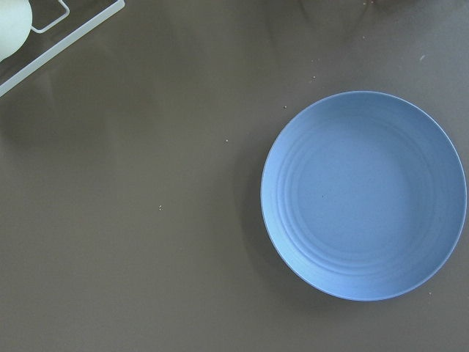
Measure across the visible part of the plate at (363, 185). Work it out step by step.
Actual span ≈ 22.4 cm
Edge pixels: (363, 92), (363, 300)
Span in the image = 300 - 92 = 208 px
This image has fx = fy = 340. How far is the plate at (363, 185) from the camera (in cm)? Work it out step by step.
Depth = focal length · actual span / span in the image = 340 · 22.4 / 208 = 36.6 cm
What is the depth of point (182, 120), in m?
0.389
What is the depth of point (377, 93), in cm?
37.1
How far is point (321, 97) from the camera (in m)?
0.396
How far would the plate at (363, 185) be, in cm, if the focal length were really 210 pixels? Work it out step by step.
Depth = focal length · actual span / span in the image = 210 · 22.4 / 208 = 22.6 cm
